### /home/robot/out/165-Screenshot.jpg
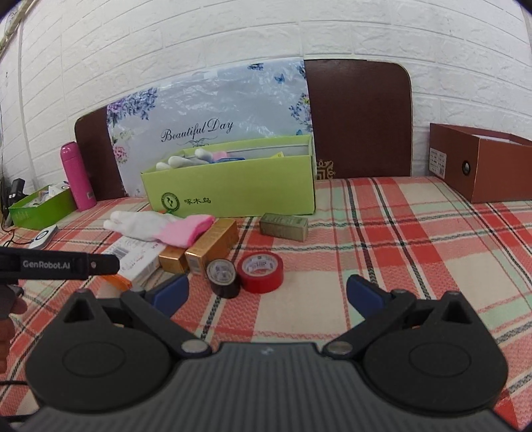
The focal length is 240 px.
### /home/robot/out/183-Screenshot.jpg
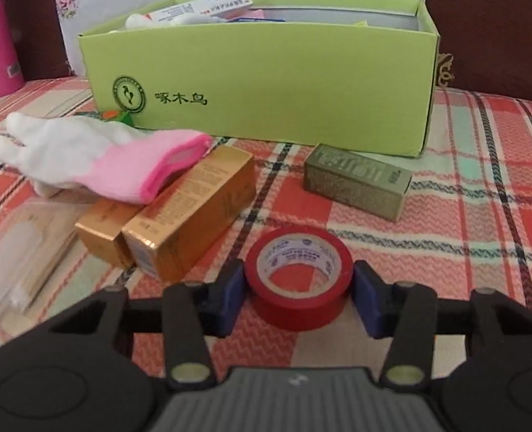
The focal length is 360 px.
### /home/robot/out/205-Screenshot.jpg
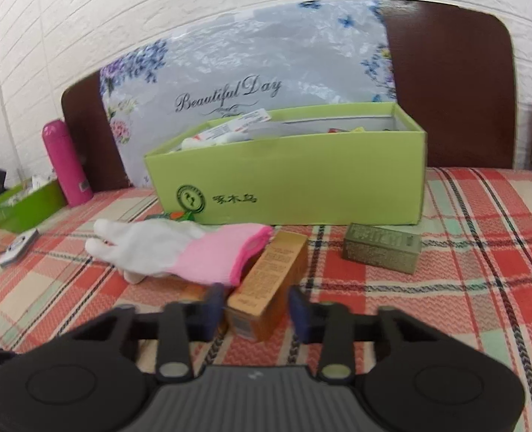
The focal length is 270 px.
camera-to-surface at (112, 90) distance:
16 inches.
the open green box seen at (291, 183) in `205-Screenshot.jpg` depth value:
10 inches.
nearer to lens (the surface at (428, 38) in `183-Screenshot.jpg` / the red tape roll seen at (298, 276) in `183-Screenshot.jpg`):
The red tape roll seen at (298, 276) in `183-Screenshot.jpg`.
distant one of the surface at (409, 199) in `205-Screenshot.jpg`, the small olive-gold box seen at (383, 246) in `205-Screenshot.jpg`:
The surface at (409, 199) in `205-Screenshot.jpg`.
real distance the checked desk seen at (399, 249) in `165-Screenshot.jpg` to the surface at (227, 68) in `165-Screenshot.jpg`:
18 inches.
